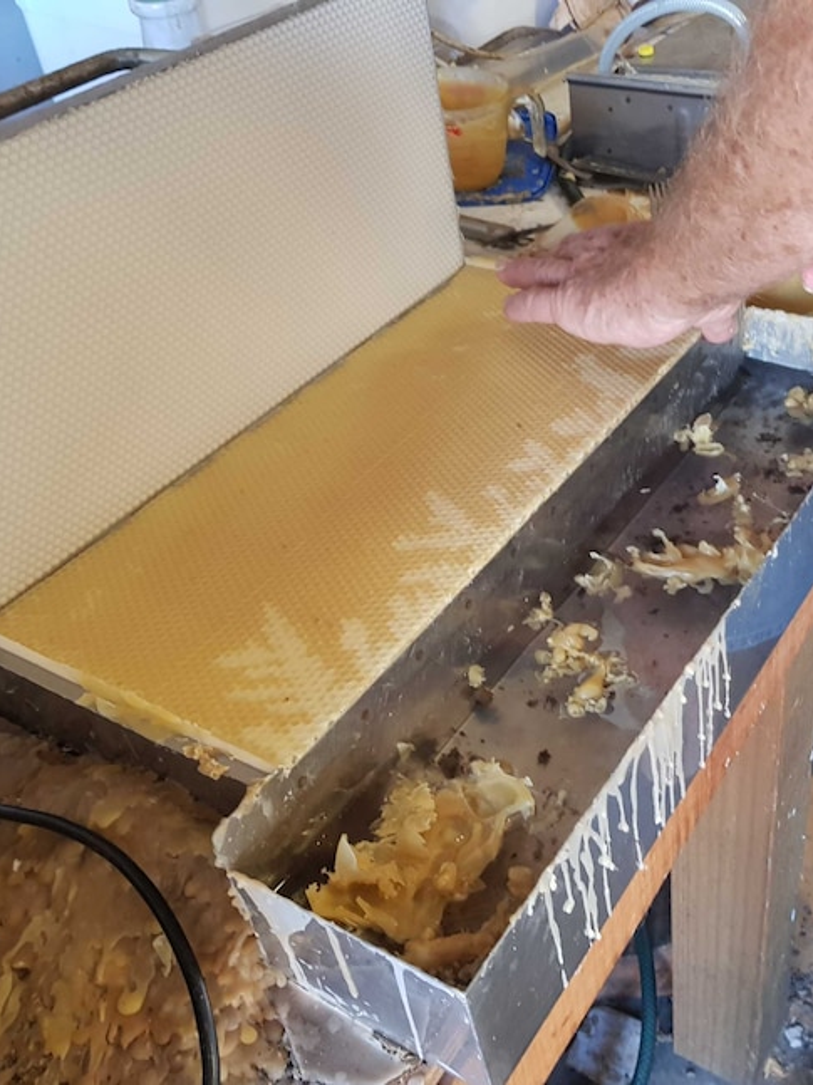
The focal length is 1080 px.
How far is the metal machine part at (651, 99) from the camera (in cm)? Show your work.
Edges: (696, 0), (593, 175)
Real span ≈ 20.9 cm
Apparent span = √((696 - 593)² + (175 - 0)²) = 203 px
Distance = focal length × real span / apparent span = 1080 × 20.9 / 203 = 111.2 cm
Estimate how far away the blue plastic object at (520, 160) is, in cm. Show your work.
Edges: (550, 112), (485, 205)
Real span ≈ 12.2 cm
Apparent span = √((550 - 485)² + (205 - 112)²) = 113 px
Distance = focal length × real span / apparent span = 1080 × 12.2 / 113 = 116.6 cm
